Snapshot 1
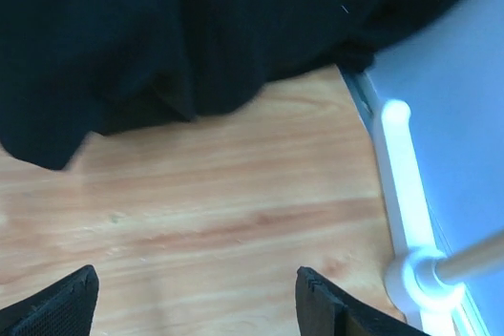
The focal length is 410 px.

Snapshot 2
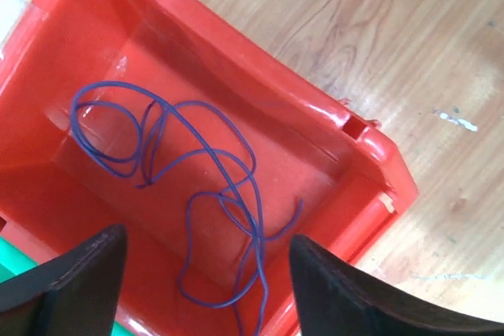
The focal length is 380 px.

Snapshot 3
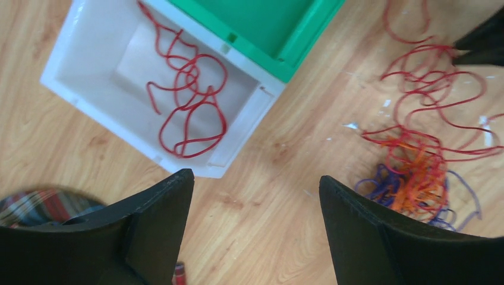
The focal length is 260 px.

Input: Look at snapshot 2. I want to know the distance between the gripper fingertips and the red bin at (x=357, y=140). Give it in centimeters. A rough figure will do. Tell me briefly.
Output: Straight-line range from the fingertips to the red bin at (x=357, y=140): 7 centimetres.
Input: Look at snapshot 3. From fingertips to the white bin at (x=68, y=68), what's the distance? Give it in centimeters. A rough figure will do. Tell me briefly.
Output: The distance from the fingertips to the white bin at (x=68, y=68) is 20 centimetres.
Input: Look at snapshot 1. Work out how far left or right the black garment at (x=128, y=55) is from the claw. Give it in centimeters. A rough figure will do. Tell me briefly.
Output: Taken left-right from the claw, the black garment at (x=128, y=55) is located 3 centimetres left.
